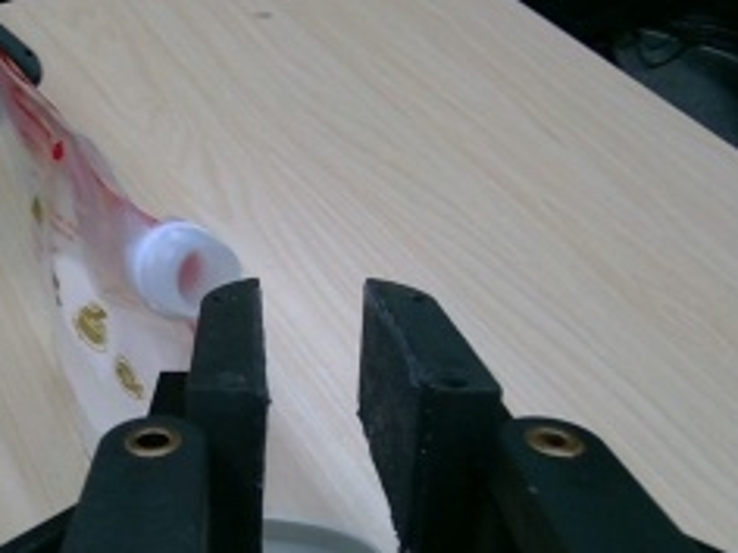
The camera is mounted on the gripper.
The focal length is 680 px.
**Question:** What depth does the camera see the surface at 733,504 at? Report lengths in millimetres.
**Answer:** 354

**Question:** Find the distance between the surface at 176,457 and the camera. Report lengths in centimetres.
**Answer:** 6.6

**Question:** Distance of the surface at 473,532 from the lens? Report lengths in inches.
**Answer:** 3.2

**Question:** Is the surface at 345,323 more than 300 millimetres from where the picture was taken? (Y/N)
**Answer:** Y

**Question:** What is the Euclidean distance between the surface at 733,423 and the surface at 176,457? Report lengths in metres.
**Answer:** 0.382

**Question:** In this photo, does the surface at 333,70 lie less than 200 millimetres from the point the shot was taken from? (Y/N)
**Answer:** N

